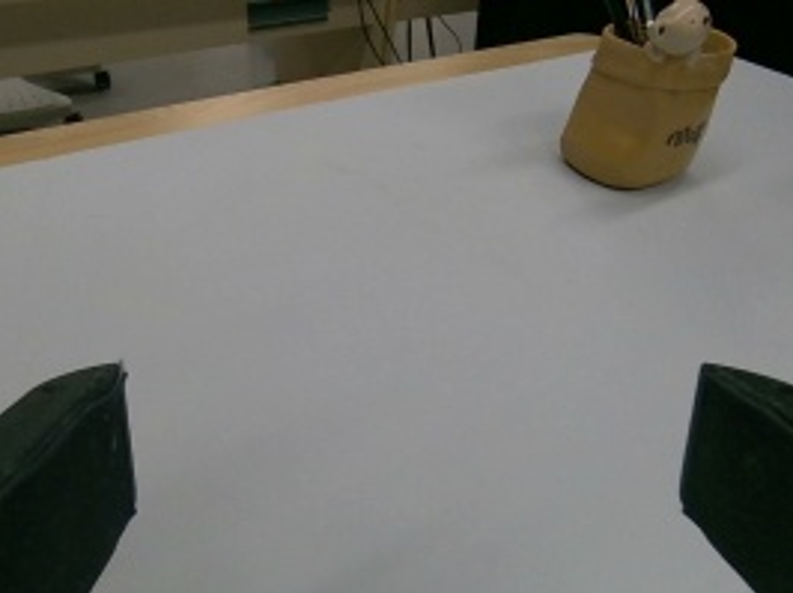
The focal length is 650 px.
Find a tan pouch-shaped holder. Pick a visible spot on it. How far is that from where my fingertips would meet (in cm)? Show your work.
Where the fingertips would meet: at (395, 400), depth: about 11.4 cm
Tan pouch-shaped holder: at (636, 126), depth: about 36.4 cm
Ahead = object depth - fingertip depth = 36.4 - 11.4 = 25.0 cm
Right of the fingertips: about 15.7 cm
Down from the fingertips: about -13.8 cm
Straight-line distance = sqrt(ahead^2 + right^2 + down^2) = sqrt(25.0^2 + 15.7^2 + (-13.8)^2) = 32.6 cm
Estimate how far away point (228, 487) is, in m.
0.218
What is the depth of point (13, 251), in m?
0.316
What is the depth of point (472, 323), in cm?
28.9
